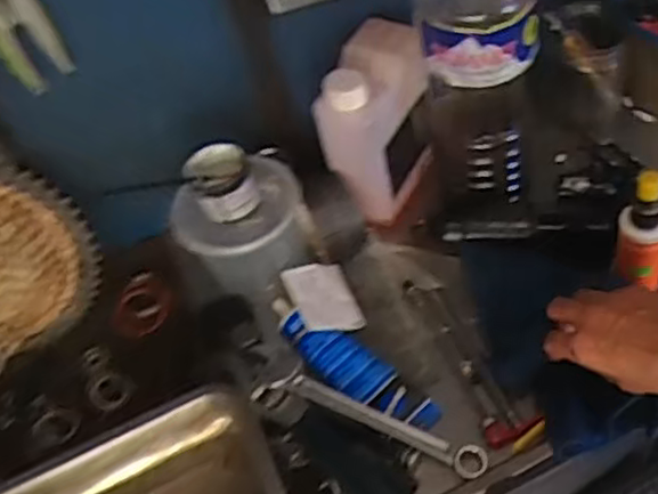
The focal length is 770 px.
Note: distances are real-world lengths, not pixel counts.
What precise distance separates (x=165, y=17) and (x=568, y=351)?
1.465 ft

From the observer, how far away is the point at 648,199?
0.61 m

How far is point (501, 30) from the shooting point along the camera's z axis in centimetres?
62.4

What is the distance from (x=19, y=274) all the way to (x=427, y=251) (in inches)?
14.49

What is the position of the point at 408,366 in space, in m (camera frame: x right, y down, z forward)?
(0.077, 0.113, 0.713)

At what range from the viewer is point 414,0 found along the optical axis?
2.339ft

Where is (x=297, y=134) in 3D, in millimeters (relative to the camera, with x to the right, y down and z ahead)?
(-26, -113, 812)

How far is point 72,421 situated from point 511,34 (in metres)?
0.51

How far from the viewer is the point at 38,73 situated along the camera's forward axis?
687 millimetres

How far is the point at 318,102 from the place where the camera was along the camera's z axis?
72.7 centimetres

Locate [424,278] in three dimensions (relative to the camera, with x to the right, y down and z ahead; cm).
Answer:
(9.7, 3.2, 74.9)

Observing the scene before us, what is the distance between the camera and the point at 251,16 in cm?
70.8

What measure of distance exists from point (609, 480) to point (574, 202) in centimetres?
30.5

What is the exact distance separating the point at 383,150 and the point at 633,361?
318 mm

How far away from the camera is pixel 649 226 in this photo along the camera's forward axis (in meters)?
0.62

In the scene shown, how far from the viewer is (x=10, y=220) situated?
2.403 feet

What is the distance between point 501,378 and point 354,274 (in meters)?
0.20

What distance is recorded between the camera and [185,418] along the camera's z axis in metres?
0.67
